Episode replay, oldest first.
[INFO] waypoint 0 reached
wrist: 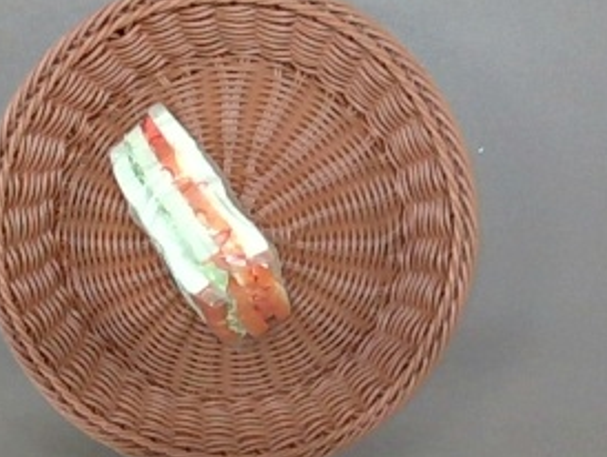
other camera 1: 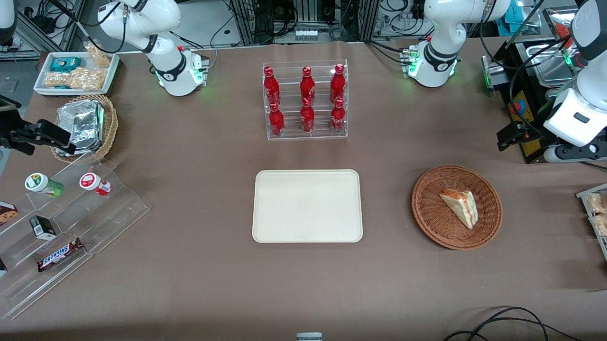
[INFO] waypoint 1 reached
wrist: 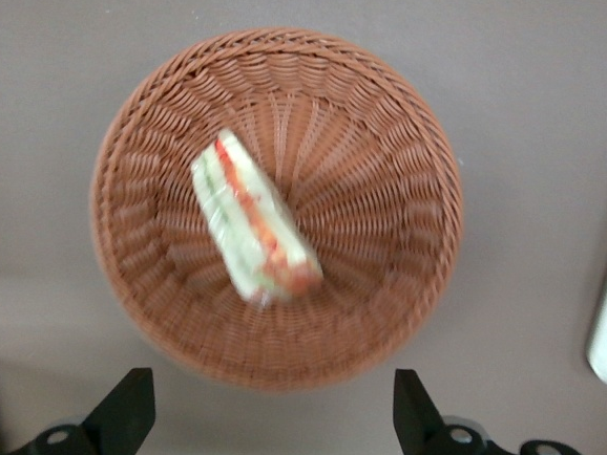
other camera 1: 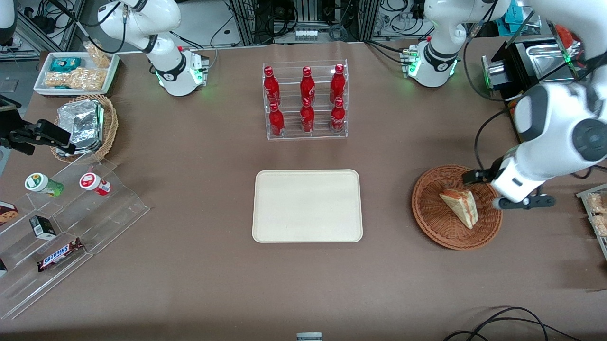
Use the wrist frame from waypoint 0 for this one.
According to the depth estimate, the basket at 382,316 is 54.6 centimeters from the camera.
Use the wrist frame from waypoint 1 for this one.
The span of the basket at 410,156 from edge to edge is 28.8 centimeters.
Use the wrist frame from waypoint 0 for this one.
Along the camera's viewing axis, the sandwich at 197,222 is 44.9 centimeters out.
